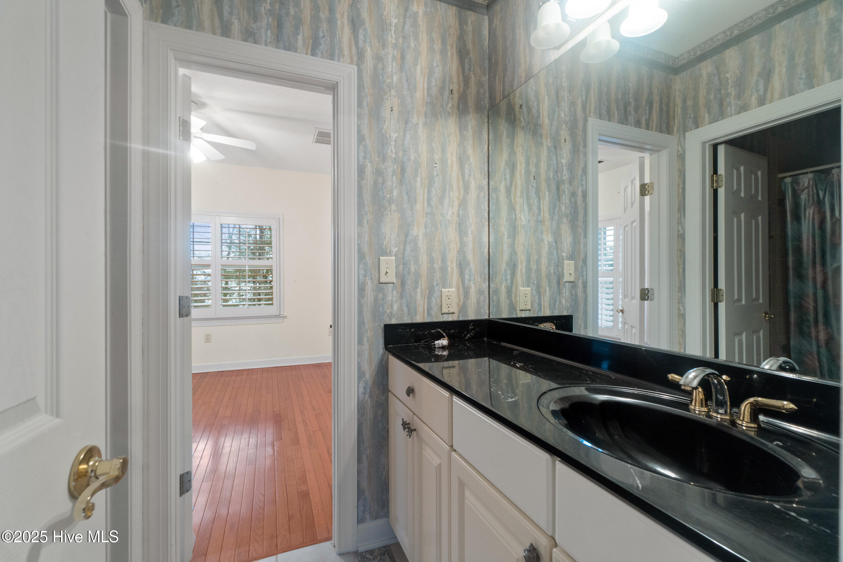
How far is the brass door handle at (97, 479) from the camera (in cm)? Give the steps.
Endpoints: (127, 457), (75, 520)
Real size ≈ 10.5 cm
Size in the image = √((127 − 75)² + (520 − 457)²) = 82 px
Focal length ≈ 350 px
Distance = focal length × real size / size in the image = 350 × 10.5 / 82 = 44.8 cm
